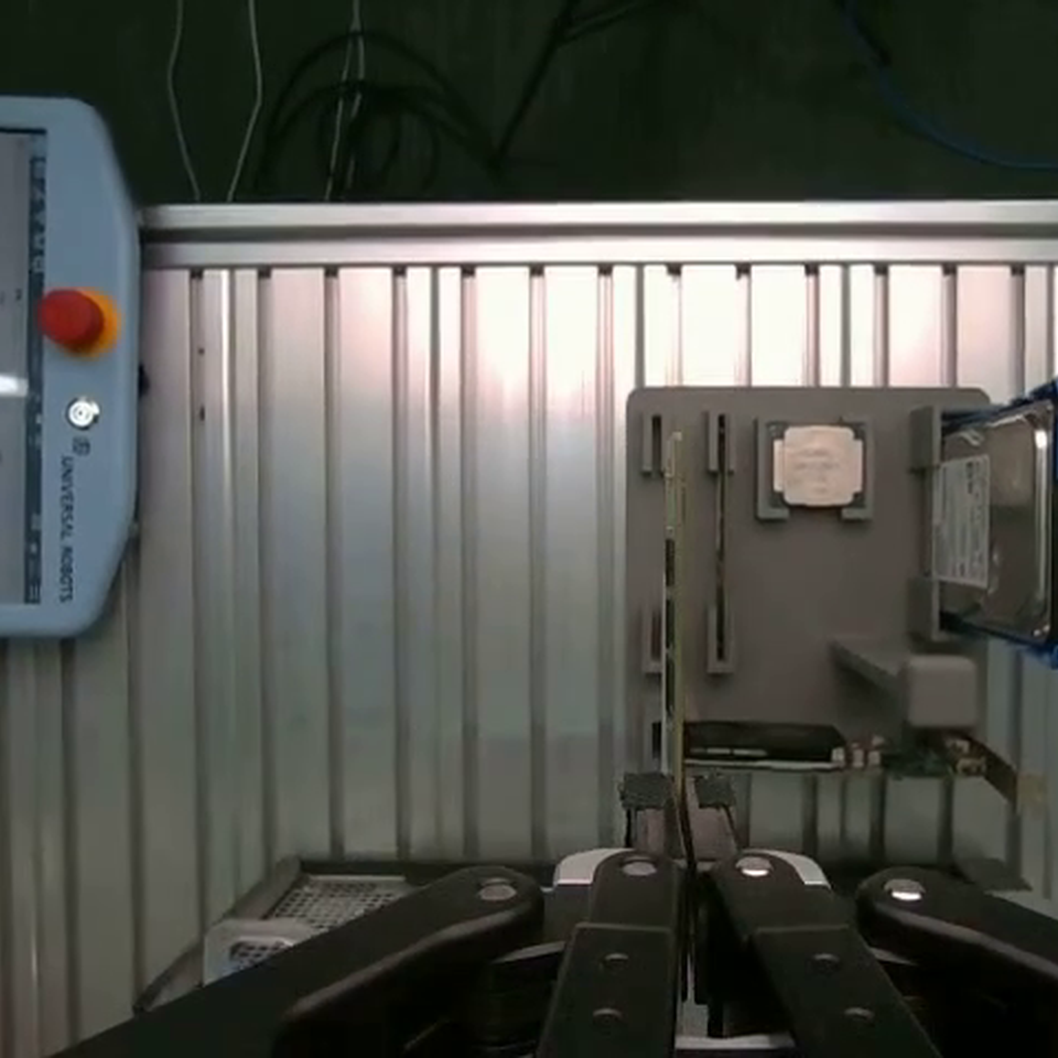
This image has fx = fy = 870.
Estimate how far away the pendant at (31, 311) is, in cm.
48.1
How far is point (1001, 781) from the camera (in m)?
0.396
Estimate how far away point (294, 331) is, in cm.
50.5
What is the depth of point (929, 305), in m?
0.500
